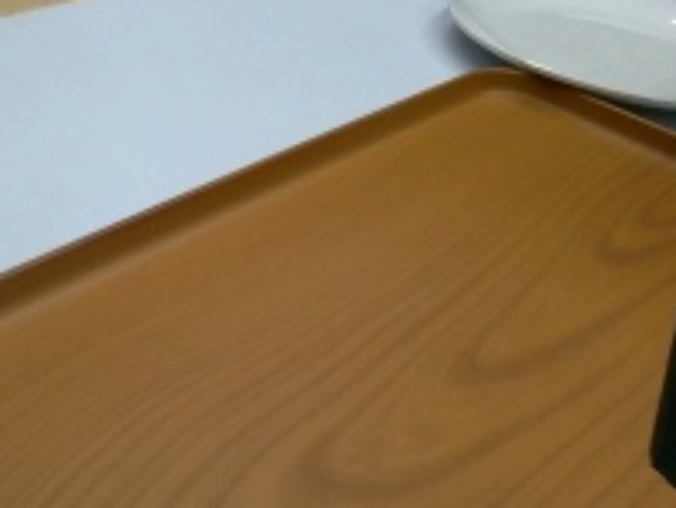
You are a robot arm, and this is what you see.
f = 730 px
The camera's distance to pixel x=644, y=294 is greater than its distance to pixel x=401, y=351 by 1.9 inches.
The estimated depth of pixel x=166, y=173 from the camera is 12.5 inches.
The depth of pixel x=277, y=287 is 10.5 inches.
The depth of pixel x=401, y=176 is 13.3 inches.
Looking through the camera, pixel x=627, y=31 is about 20.9 inches away.
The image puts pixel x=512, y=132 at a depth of 15.3 inches.
